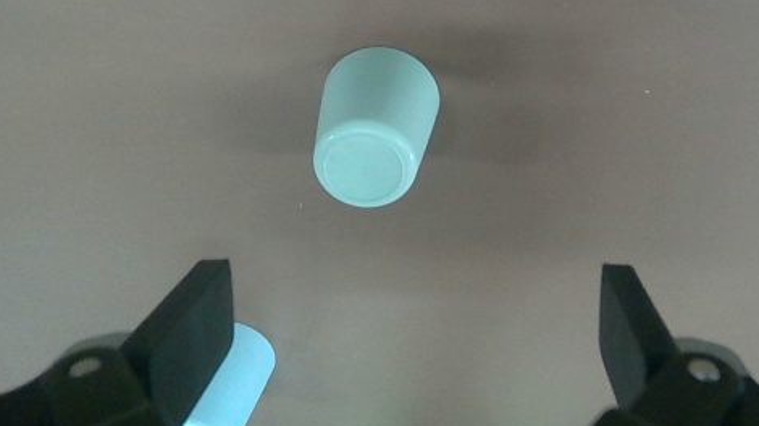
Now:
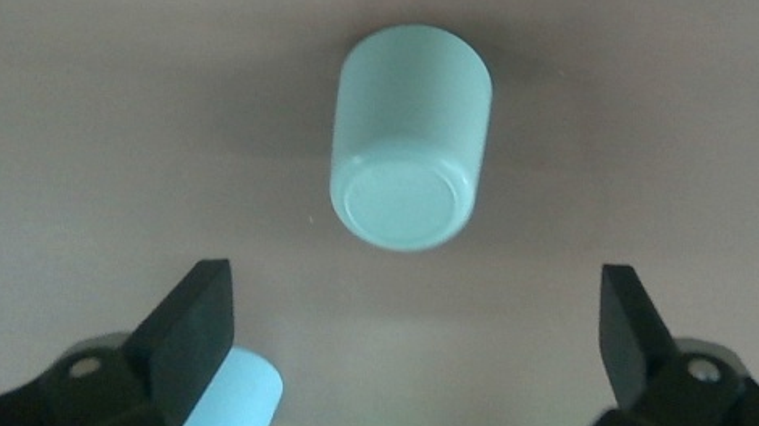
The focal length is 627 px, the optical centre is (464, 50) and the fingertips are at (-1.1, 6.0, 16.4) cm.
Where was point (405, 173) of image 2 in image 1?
[367, 146]
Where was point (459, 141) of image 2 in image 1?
[408, 126]
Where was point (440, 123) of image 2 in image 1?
[394, 112]
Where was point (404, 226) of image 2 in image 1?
[366, 188]
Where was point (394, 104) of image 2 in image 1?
[361, 97]
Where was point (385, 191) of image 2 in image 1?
[352, 160]
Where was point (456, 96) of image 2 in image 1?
[408, 93]
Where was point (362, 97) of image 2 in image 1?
[339, 96]
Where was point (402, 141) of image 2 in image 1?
[366, 123]
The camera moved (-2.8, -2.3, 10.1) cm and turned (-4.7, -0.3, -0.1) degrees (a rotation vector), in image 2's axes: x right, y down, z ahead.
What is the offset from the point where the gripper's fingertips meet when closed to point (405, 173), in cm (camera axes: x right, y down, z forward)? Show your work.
In image 1: (367, 146)
Lens distortion: small
Corrected for the turn = (367, 146) rotated by (4.7, 0.3, 0.1) degrees = (371, 94)
Shift in y = 94 − 173 = -79 px
Pixels from centre = 94 − 50 = 44 px
Depth = (focal length × move down − pixels from centre × move ahead) / shift = (627 × (-2.3) − 44 × 10.1) / (-79) = (-1442.1 − 444.4) / (-79) = -1886.5 / (-79) = 23.9 cm
Right of the camera = (x − centre x) × depth / focal length = (405 − 464) × 23.9 / 627 = -2.2 cm
Down from the camera = (y − centre y) × depth / focal length = (173 − 50) × 23.9 / 627 = 4.7 cm
From the fingertips = (right, down, depth) − fingertips = (-2.2, 4.7, 23.9) − (-1.1, 6.0, 16.4) = (-1.1, -1.3, 7.5) cm
Between the fingers? no
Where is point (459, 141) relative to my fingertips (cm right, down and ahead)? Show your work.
In image 1: (408, 126)
Lens distortion: small
Corrected for the turn = (408, 126) rotated by (4.7, 0.3, 0.1) degrees = (412, 74)
Shift in y = 74 − 141 = -67 px
Pixels from centre = 74 − 50 = 24 px
Depth = (focal length × move down − pixels from centre × move ahead) / shift = (627 × (-2.3) − 24 × 10.1) / (-67) = (-1442.1 − 242.4) / (-67) = -1684.5 / (-67) = 25.1 cm
Right of the camera = (x − centre x) × depth / focal length = (459 − 464) × 25.1 / 627 = -0.2 cm
Down from the camera = (y − centre y) × depth / focal length = (141 − 50) × 25.1 / 627 = 3.6 cm
From the fingertips = (right, down, depth) − fingertips = (-0.2, 3.6, 25.1) − (-1.1, 6.0, 16.4) = (0.9, -2.4, 8.7) cm
Between the fingers? no
